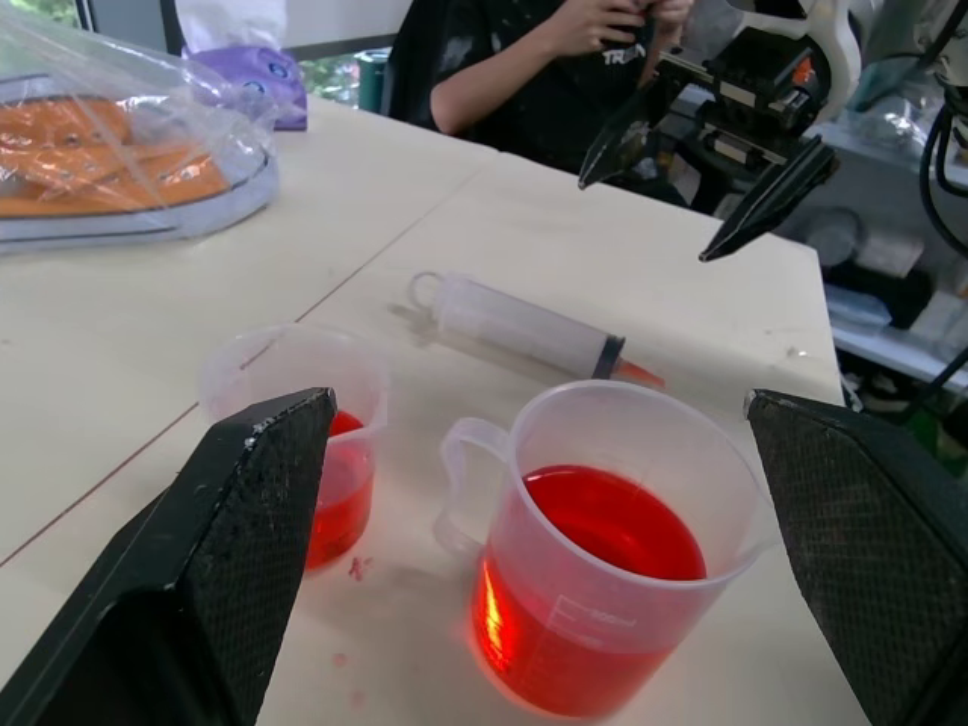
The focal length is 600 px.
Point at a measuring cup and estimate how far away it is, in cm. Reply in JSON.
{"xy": [572, 628], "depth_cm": 19.4}
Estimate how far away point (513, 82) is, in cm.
98.5
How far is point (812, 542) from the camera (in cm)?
8.2
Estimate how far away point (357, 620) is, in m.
0.244
